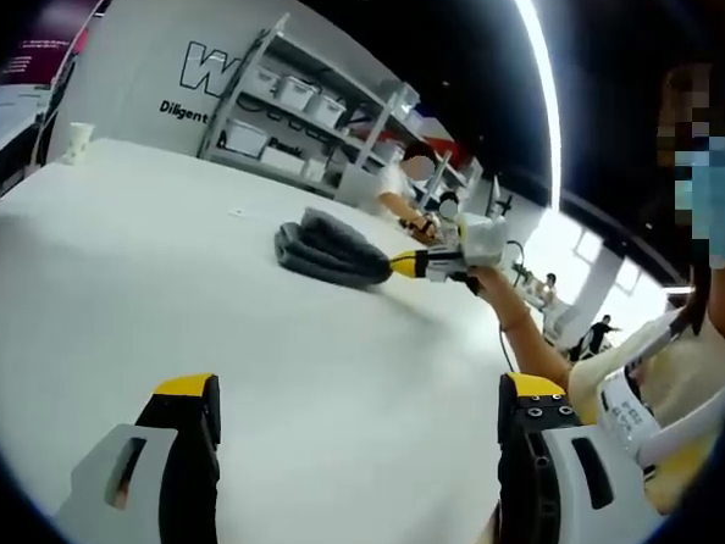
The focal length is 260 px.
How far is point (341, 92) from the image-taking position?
2504 millimetres

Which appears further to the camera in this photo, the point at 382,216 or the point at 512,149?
the point at 512,149

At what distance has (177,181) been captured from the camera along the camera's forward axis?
1.549 feet

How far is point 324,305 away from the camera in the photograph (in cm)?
32.6

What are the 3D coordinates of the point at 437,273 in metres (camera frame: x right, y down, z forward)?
(0.121, 0.003, 0.407)

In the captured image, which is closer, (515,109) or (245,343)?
(245,343)

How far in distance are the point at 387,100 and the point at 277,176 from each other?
1.59m

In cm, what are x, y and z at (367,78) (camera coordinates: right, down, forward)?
(8.5, -251.3, 268.7)

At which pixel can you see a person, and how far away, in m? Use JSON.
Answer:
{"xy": [393, 184], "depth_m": 1.570}

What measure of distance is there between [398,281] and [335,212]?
0.57 m

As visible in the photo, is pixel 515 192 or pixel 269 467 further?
pixel 515 192

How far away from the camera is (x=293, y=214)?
27.42 inches

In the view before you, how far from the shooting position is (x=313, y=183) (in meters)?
2.51

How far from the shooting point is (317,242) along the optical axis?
38.6cm

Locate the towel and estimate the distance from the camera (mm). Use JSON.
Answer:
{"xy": [322, 246], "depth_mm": 389}

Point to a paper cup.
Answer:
(77, 143)

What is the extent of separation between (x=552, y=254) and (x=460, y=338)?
18.946 ft

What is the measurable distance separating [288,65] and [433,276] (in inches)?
110.11

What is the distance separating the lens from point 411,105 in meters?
2.75

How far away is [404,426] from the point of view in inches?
7.61
